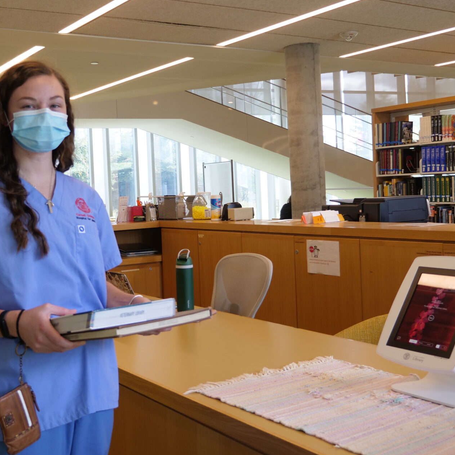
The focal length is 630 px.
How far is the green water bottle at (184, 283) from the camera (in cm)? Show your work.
Edge pixels: (183, 248), (185, 310)
Actual size ≈ 27.3 cm
Size in the image = √((185 − 183)² + (310 − 248)²) = 62 px
Distance = focal length × actual size / size in the image = 630 × 27.3 / 62 = 277.4 cm
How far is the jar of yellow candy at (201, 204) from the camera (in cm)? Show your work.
Edge pixels: (201, 192), (201, 219)
Actual size ≈ 26.1 cm
Size in the image = 219 − 192 = 27 px
Distance = focal length × actual size / size in the image = 630 × 26.1 / 27 = 609.0 cm
